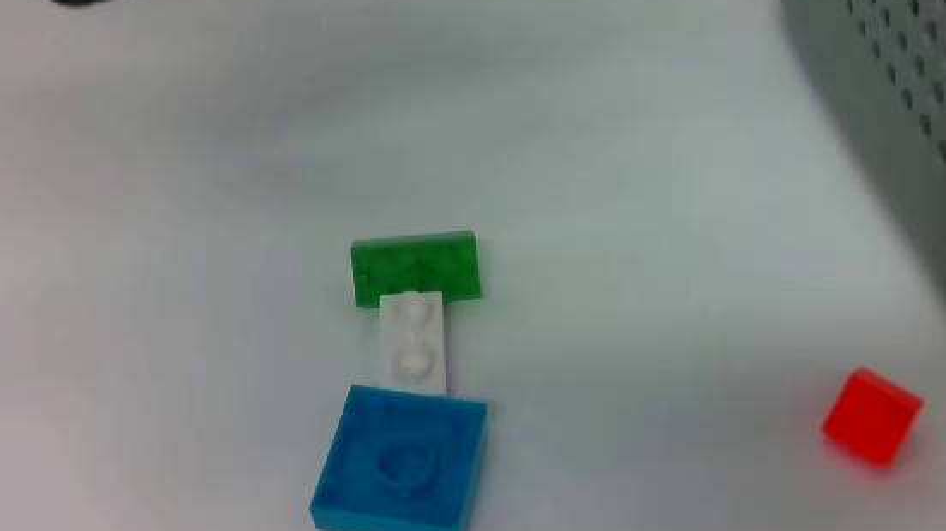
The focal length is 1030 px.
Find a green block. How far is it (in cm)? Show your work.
Pixel: (413, 271)
Edges: (354, 275), (478, 265)
Apparent size = sqrt((478 - 354)^2 + (275 - 265)^2) = 124 px
Real size ≈ 3.1 cm
Distance from the camera = focal length * real size / apparent size = 1030 * 3.1 / 124 = 25.8 cm
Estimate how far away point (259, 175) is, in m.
0.300
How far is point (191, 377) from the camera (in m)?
0.252
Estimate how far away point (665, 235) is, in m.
0.283
